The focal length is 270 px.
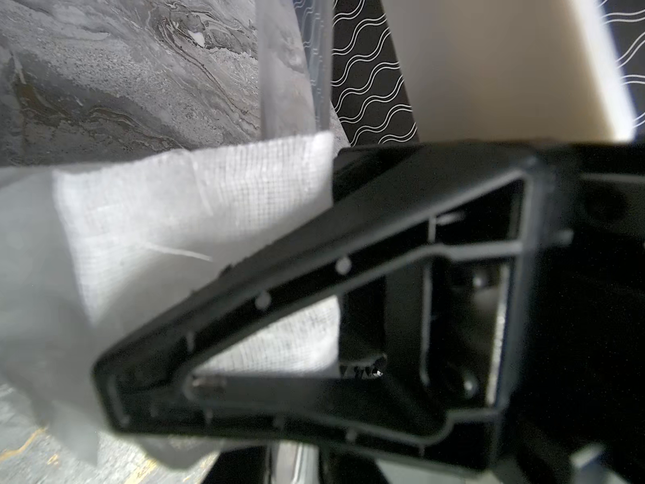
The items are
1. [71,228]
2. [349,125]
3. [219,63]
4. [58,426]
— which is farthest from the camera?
[349,125]

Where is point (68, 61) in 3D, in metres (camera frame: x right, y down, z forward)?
(-0.191, -0.127, 0.179)

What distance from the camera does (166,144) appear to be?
230 millimetres

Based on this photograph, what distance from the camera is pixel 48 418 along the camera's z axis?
5.29 inches

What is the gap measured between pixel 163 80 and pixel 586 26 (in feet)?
0.970

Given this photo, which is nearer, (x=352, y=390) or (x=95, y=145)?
(x=352, y=390)

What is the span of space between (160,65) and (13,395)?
262mm

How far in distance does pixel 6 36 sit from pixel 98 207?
226mm

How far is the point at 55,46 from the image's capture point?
6.85 inches

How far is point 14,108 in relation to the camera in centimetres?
15.0

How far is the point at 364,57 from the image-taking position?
1.769ft

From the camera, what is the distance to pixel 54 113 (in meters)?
0.166

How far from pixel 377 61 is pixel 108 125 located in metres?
0.500

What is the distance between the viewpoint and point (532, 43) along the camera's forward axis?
65mm

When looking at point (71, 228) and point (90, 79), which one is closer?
point (71, 228)

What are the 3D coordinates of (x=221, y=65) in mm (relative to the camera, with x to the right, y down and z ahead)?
(-124, -202, 312)

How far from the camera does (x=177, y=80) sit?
0.255 m

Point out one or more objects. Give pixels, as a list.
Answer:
- folded white wipe (166, 218)
